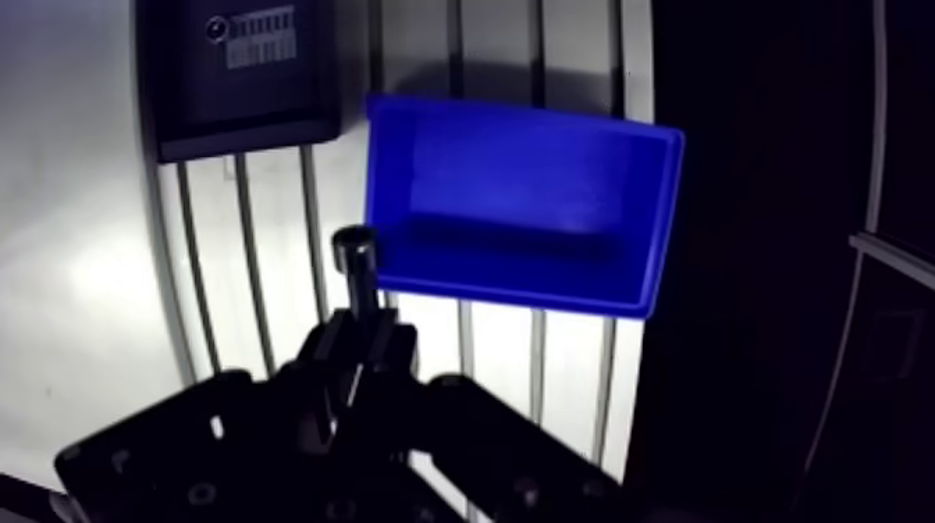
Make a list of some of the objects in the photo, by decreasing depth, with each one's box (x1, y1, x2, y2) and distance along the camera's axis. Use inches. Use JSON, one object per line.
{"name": "blue plastic bin", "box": [367, 96, 683, 319], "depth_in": 13.2}
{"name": "black box", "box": [136, 0, 341, 163], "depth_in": 12.2}

